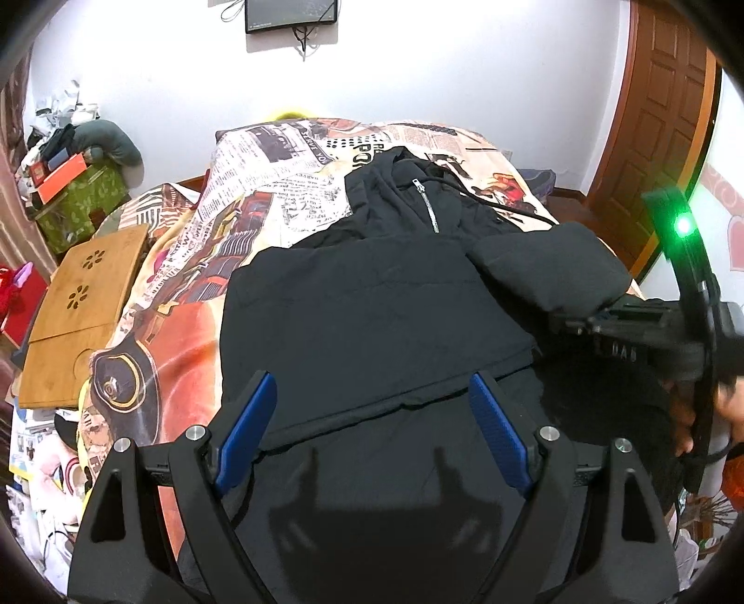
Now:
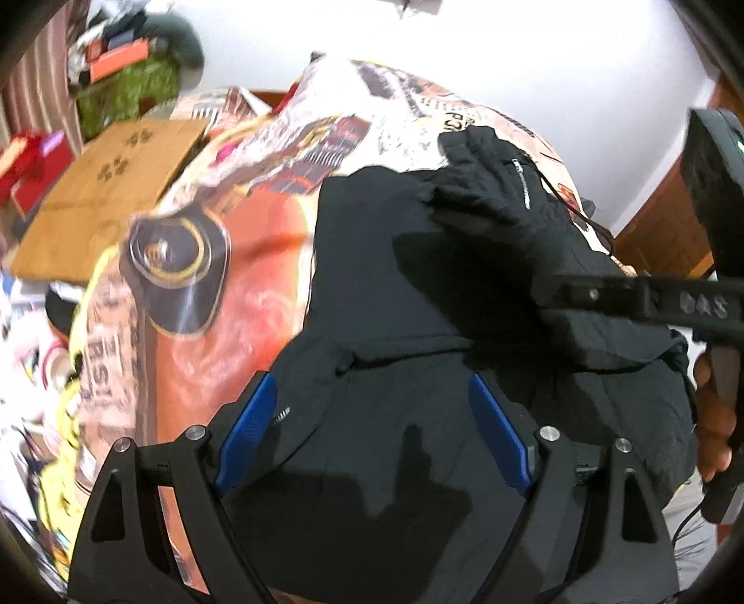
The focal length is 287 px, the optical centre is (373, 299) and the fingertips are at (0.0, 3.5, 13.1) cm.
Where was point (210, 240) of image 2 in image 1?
[142, 369]
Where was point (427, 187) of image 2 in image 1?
[318, 252]
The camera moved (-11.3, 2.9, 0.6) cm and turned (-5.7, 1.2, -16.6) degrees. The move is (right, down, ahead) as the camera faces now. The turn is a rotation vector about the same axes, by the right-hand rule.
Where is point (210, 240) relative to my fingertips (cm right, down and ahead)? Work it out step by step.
Match in image 1: (142, 369)
Lens distortion: too large to triangulate
Depth ~ 20.8 cm
Right of the camera ~ -13.6 cm
Down from the camera ~ -5.0 cm
Offset = (right, down, depth) - fingertips = (-13.6, -5.0, 20.8) - (0.0, 3.5, 13.1) = (-13.6, -8.5, 7.7) cm
Between the fingers? no
